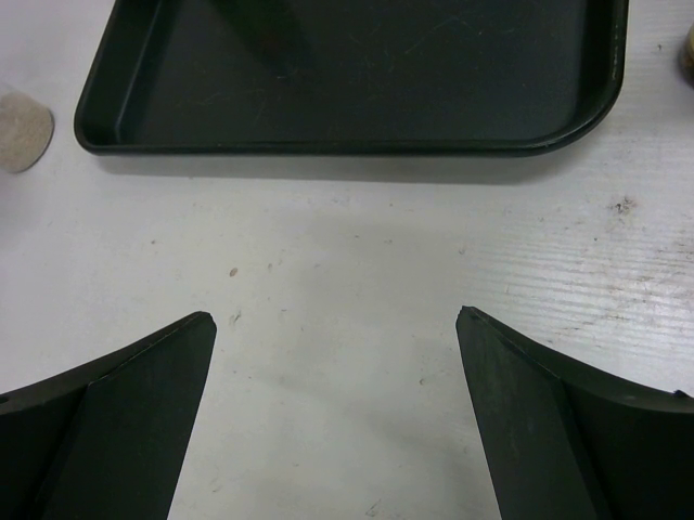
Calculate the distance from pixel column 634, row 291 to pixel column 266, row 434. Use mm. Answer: 181 mm
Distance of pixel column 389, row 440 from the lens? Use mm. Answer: 193 mm
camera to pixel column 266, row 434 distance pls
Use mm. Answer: 215 mm
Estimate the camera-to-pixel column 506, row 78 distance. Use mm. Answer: 217 mm
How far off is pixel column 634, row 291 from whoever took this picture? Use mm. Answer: 173 mm
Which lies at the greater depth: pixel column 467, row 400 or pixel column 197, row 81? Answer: pixel column 197, row 81
